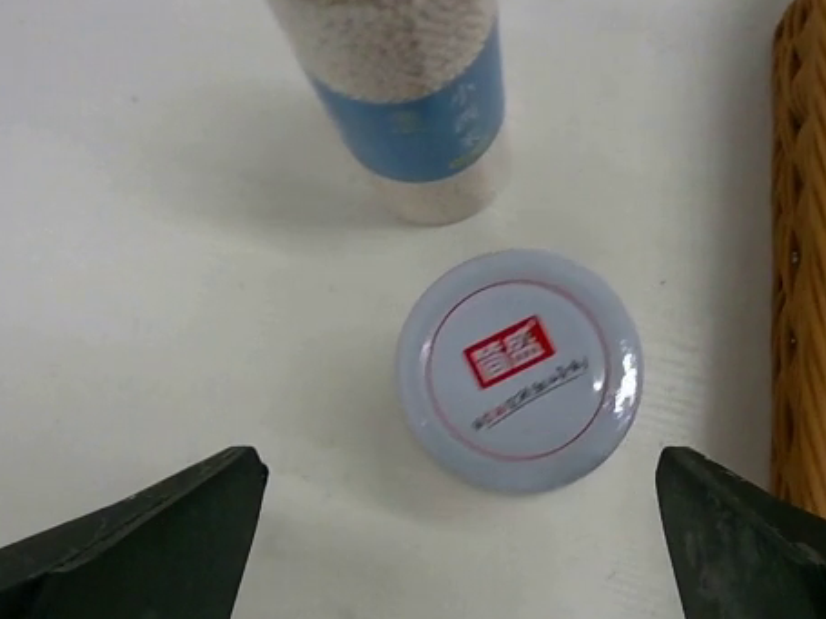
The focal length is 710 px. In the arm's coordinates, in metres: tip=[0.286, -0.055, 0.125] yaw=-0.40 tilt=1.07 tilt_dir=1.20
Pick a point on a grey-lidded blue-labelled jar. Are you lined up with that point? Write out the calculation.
Grey-lidded blue-labelled jar: pixel (389, 20)
Going straight down, the gripper lands at: (464, 471)
Offset right in the picture ≈ -0.015 m
Offset up in the picture ≈ 0.100 m
Picture right, in the arm's axes = (cos(yaw), sin(yaw)) = (cos(-0.40), sin(-0.40)) = (0.921, -0.389)
Picture up, in the arm's axes = (-sin(yaw), cos(yaw)) = (0.389, 0.921)
Move = offset right × picture right + offset up × picture up = -0.015 × (0.921, -0.389) + 0.100 × (0.389, 0.921) = (0.025, 0.098) m
New position = tip + move = (0.286, -0.055) + (0.025, 0.098) = (0.311, 0.043) m
Distance to move = √(0.025² + 0.098²) = 0.101 m
Lined up (within 0.02 m)? 0.101 ≥ 0.02, so no
